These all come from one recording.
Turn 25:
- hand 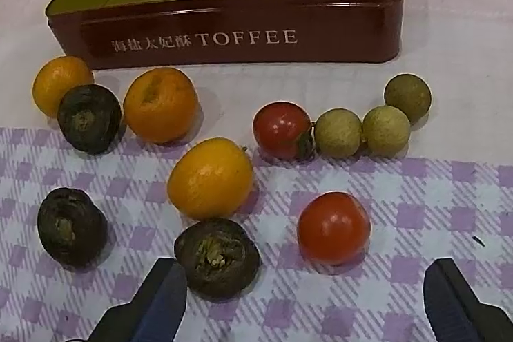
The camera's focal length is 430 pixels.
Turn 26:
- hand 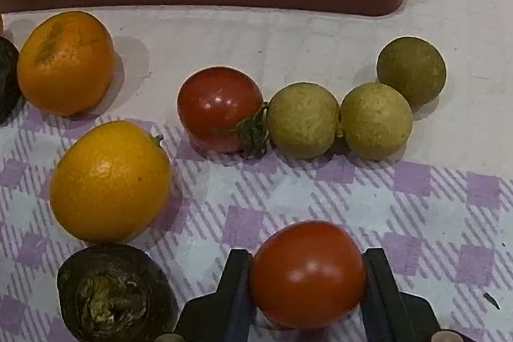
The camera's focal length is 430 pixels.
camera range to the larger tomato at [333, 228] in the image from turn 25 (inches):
6.5
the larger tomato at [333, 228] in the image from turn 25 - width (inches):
1.2
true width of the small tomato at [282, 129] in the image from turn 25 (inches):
1.1
